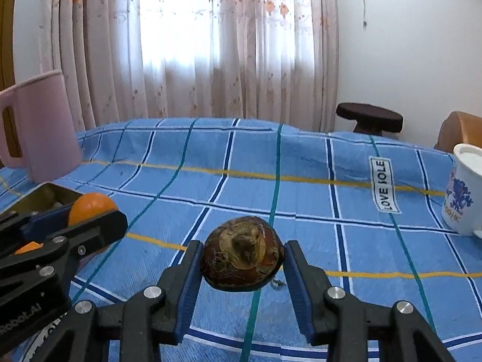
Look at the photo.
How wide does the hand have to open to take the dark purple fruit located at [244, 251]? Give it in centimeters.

3.9 cm or so.

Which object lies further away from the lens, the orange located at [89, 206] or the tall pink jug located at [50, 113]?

The tall pink jug sits farther back.

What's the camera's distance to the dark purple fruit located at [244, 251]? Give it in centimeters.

I'd say 10.3 cm.

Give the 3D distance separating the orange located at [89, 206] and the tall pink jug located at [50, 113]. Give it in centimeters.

Approximately 37.5 cm.

